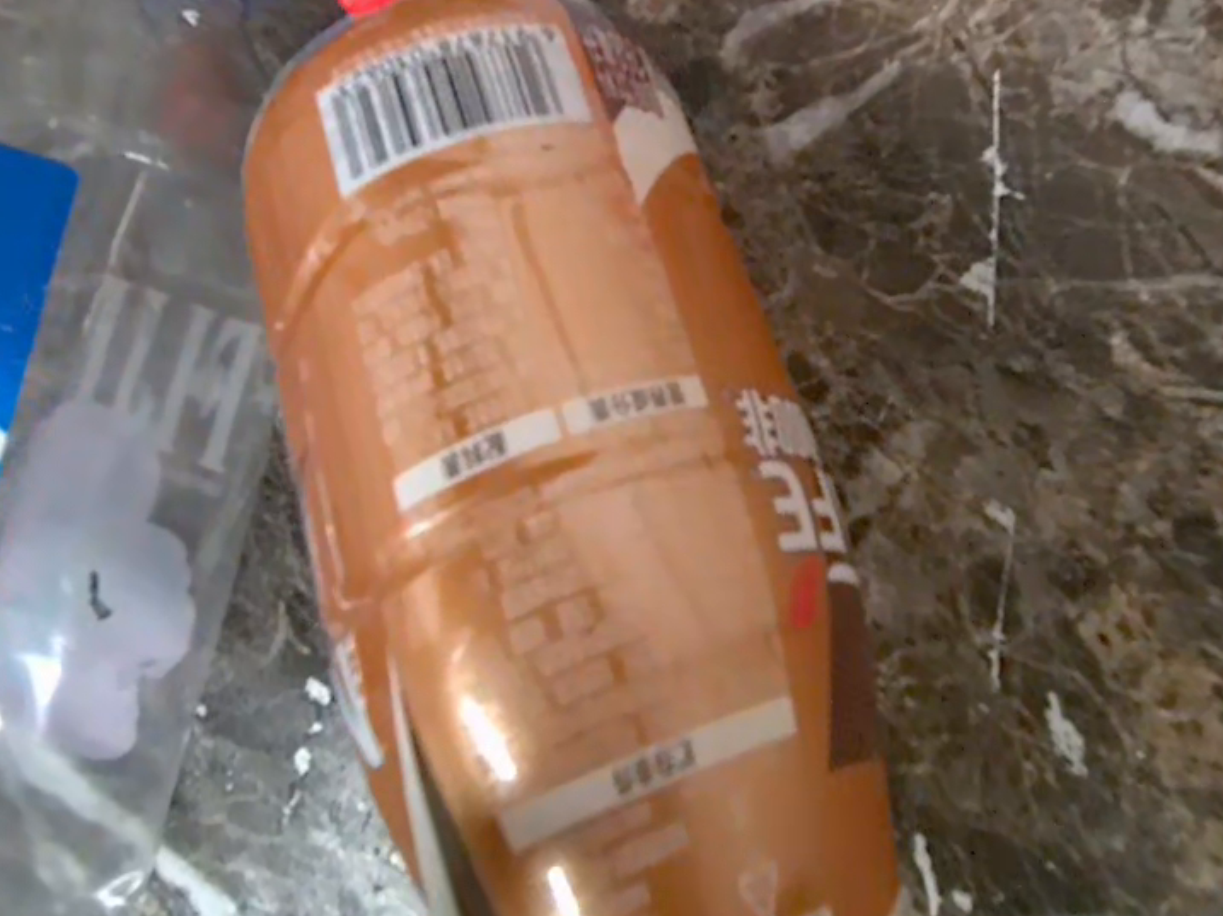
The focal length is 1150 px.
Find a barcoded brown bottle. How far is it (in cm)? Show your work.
Pixel: (572, 469)
Edges: (358, 743), (867, 634)
Apparent size = √((867 - 358)² + (743 - 634)²) = 521 px
Physical size ≈ 5.2 cm
Depth = focal length · physical size / apparent size = 1150 · 5.2 / 521 = 11.5 cm
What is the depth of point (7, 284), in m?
0.14
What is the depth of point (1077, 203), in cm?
16.4
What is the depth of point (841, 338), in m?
0.17
